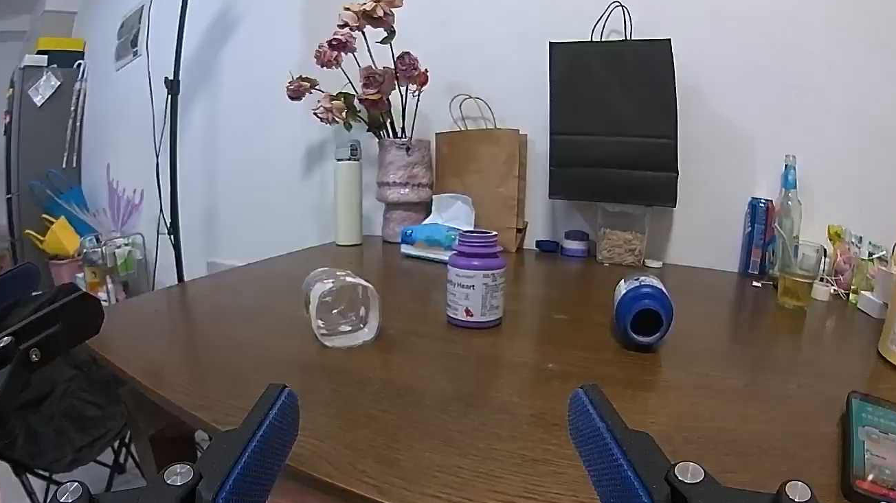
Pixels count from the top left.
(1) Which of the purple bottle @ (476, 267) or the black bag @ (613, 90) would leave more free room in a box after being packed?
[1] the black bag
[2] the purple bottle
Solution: [2]
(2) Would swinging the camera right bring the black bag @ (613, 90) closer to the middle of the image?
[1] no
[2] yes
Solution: [2]
